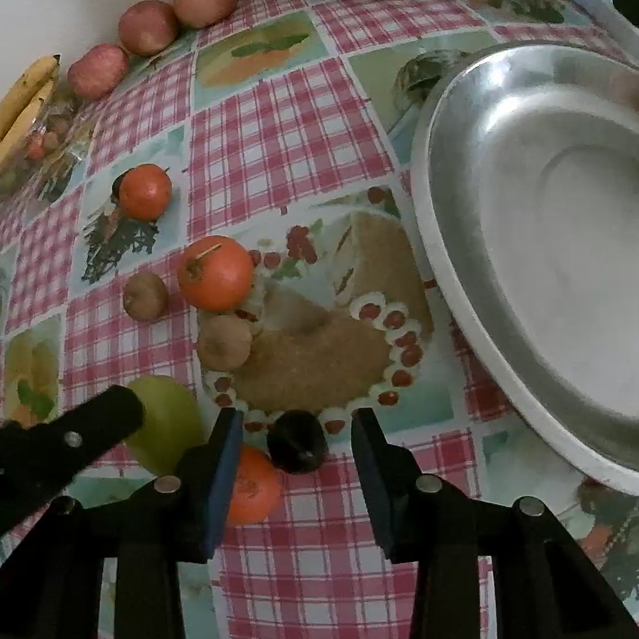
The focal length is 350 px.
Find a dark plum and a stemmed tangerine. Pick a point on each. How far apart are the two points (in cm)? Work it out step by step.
Dark plum: at (296, 443), depth ≈ 12.8 cm
Stemmed tangerine: at (215, 273), depth ≈ 15.1 cm
Difference in the image plane ≈ 7.6 cm
Depth difference = 15.1 − 12.8 = 2.3 cm
Straight-line distance = √(difference in the image plane² + depth difference²) = √(7.6² + 2.3²) = 7.9 cm
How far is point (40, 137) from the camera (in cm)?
31.3
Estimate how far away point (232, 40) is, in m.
0.252
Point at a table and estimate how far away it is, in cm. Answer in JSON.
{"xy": [295, 121], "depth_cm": 19.3}
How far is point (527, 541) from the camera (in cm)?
5.1
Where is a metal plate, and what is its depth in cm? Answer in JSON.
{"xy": [468, 300], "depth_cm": 10.5}
